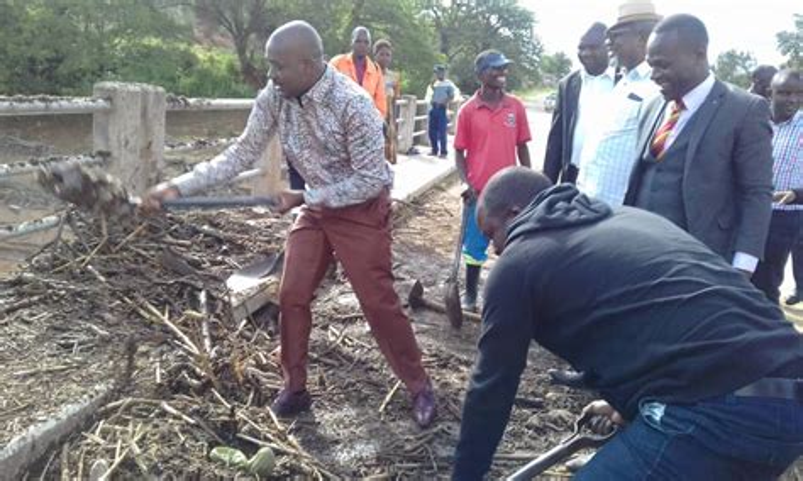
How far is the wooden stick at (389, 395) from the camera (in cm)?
377.8
